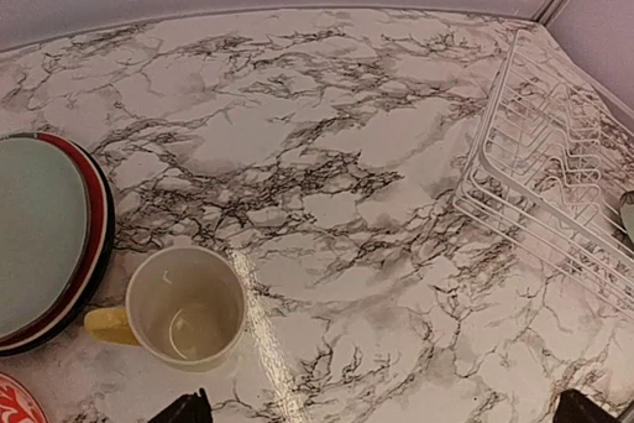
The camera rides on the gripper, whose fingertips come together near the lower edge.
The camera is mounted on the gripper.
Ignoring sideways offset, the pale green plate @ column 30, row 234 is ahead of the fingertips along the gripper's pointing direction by 178 millimetres.
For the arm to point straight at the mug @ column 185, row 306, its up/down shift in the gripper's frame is 127 millimetres down.
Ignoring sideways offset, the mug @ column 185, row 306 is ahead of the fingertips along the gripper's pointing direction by 196 millimetres.
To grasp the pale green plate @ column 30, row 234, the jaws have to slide left.
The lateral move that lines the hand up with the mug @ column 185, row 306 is 164 millimetres to the left.
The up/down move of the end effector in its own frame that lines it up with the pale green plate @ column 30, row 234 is 52 millimetres down.
